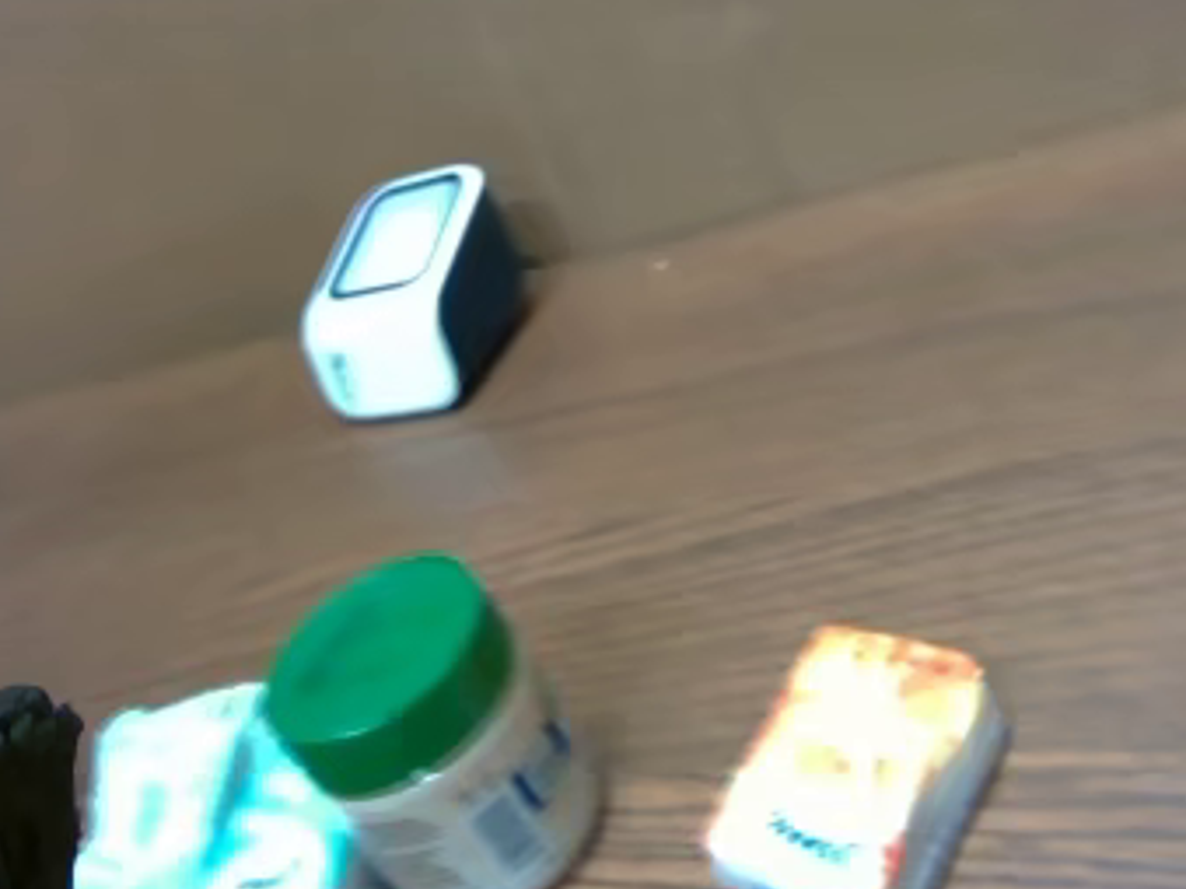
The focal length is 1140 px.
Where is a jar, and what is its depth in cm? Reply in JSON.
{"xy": [407, 701], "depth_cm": 27.8}
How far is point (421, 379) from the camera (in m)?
0.58
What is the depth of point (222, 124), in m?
0.72
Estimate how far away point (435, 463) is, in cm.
55.2
